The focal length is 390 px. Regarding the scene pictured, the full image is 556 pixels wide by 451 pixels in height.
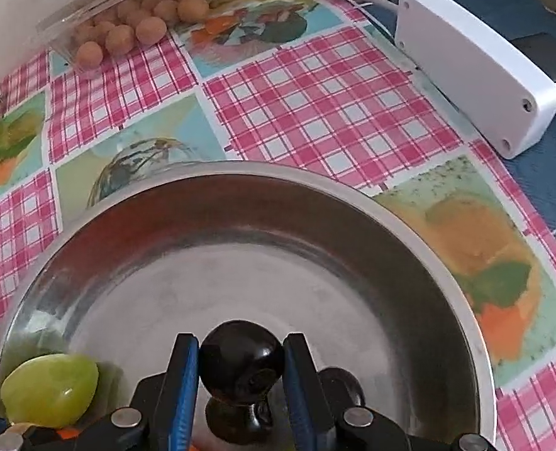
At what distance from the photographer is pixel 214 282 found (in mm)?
185

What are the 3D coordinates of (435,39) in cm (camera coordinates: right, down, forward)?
(9.7, -11.2, 19.9)

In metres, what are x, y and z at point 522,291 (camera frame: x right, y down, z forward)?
(0.121, 0.030, 0.160)

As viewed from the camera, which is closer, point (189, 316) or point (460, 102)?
point (189, 316)

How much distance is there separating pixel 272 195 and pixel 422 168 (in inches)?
3.38

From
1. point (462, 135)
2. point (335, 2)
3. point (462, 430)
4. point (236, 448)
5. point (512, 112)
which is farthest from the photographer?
point (335, 2)

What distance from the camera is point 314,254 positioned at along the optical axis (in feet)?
0.585

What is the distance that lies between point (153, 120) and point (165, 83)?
3.4 centimetres

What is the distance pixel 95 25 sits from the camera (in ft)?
0.812

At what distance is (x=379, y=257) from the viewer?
0.159m

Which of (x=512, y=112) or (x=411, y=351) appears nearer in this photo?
(x=411, y=351)

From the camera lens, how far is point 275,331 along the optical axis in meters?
0.171

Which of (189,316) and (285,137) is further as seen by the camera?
(285,137)

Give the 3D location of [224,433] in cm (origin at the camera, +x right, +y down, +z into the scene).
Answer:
(-2.0, 8.4, 13.9)

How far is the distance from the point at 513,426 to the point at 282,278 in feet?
0.435

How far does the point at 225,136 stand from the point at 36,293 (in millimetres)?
139

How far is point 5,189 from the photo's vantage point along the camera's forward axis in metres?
0.239

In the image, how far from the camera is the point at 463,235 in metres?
0.178

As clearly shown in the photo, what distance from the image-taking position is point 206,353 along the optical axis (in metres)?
0.110

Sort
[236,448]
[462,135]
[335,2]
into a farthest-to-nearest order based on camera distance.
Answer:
1. [335,2]
2. [462,135]
3. [236,448]

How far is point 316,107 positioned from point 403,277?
0.120 metres

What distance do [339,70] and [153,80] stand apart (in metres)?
0.131

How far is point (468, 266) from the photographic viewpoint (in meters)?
0.171
